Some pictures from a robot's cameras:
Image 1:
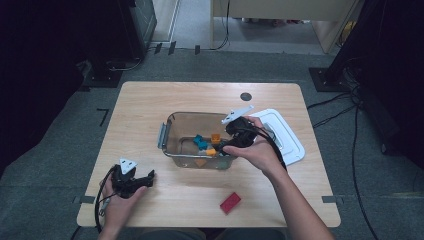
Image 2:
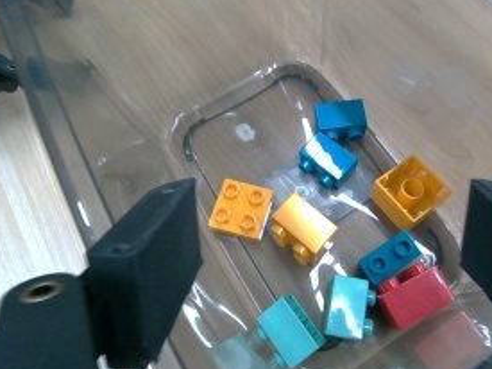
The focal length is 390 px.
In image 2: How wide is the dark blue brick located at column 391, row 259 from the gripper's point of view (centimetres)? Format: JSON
{"value_cm": 1.6}
